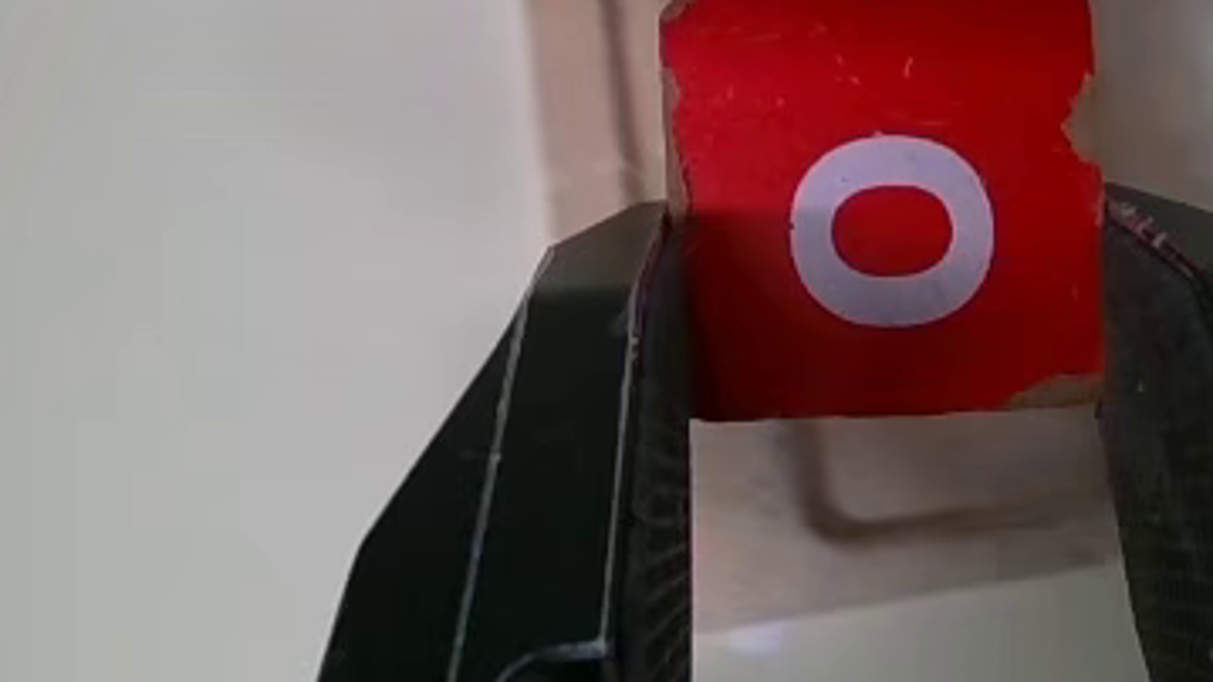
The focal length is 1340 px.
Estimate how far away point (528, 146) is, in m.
0.133
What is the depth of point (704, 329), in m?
0.096
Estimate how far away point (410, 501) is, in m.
0.066
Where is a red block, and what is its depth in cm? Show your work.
Pixel: (890, 190)
Endpoints: (682, 208), (1100, 185)
Size in pixels = √((1100 - 682)² + (208 - 185)²) = 419 px
Real size ≈ 3.0 cm
Distance = focal length × real size / size in pixels = 1340 × 3.0 / 419 = 9.6 cm
